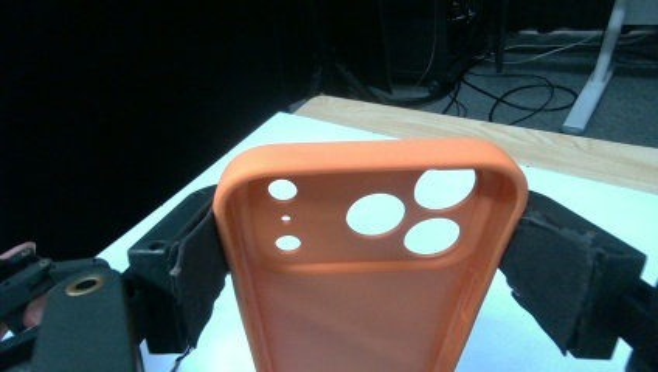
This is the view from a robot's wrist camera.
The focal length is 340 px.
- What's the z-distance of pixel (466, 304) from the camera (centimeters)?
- I'd say 9.7 cm.
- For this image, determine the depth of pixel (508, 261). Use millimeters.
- The camera is 85 mm from pixel (508, 261).
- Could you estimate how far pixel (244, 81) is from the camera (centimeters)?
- Estimated at 126.2 cm.
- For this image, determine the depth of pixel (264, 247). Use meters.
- Its depth is about 0.091 m.
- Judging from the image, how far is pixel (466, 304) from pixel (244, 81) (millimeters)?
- approx 1290 mm
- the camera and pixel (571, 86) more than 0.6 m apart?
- Yes.
